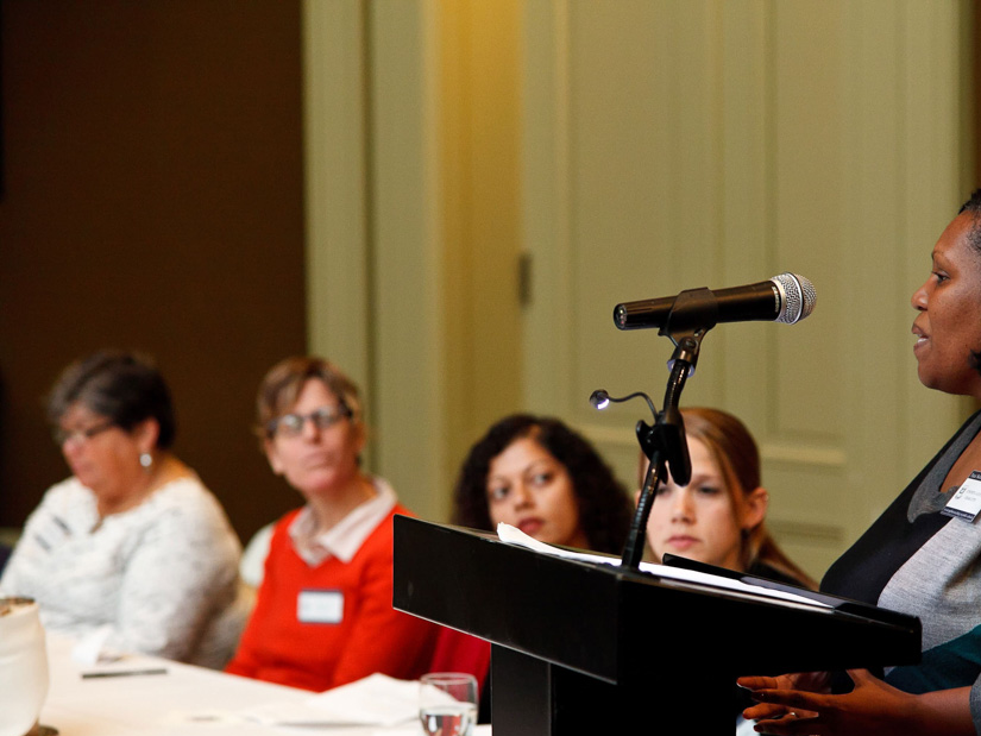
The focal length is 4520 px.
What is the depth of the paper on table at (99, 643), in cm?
611.9
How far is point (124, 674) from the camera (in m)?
6.029
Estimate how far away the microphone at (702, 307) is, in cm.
483.0
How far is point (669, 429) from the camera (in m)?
4.764
